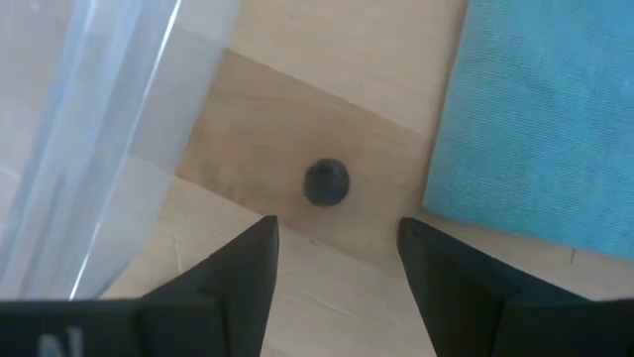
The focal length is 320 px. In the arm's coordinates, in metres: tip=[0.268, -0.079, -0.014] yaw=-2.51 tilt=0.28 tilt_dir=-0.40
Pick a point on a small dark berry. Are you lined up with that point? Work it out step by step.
Small dark berry: pixel (326, 183)
Where the gripper would land: (346, 232)
Gap right in the image ≈ -0.006 m
Gap up in the image ≈ 0.017 m
Image right, in the arm's axes = (cos(yaw), sin(yaw)) = (cos(-2.51), sin(-2.51)) = (-0.807, -0.590)
Image up, in the arm's axes = (-sin(yaw), cos(yaw)) = (0.590, -0.807)
Move = gap right · image right + gap up · image up = -0.006 · (-0.807, -0.590) + 0.017 · (0.590, -0.807) = (0.015, -0.010) m
Target = tip + move = (0.268, -0.079) + (0.015, -0.010) = (0.283, -0.089) m
Distance to move = √(0.015² + (-0.010)²) = 0.018 m
Lined up (within 0.02 m)? 0.018 < 0.02, so yes
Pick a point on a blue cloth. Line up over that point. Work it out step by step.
Blue cloth: pixel (540, 110)
Where the gripper would land: (346, 232)
Gap right in the image ≈ 0.055 m
Gap up in the image ≈ 0.040 m
Image right, in the arm's axes = (cos(yaw), sin(yaw)) = (cos(-2.51), sin(-2.51)) = (-0.807, -0.590)
Image up, in the arm's axes = (-sin(yaw), cos(yaw)) = (0.590, -0.807)
Move = gap right · image right + gap up · image up = 0.055 · (-0.807, -0.590) + 0.040 · (0.590, -0.807) = (-0.021, -0.065) m
Target = tip + move = (0.268, -0.079) + (-0.021, -0.065) = (0.247, -0.144) m
Distance to move = √((-0.021)² + (-0.065)²) = 0.068 m
Lined up to begin with (within 0.02 m)? 0.068 ≥ 0.02, so no
